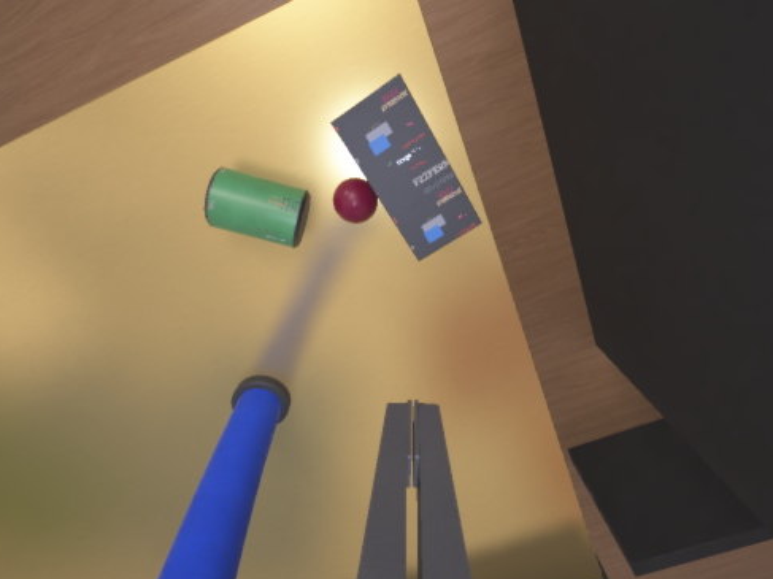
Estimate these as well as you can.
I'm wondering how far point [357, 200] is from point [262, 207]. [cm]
11.0 cm
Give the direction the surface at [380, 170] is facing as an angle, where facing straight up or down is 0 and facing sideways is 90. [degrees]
0 deg
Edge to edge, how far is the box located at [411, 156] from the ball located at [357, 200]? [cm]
1.7 cm
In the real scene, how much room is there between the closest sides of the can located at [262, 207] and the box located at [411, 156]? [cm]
8.7 cm
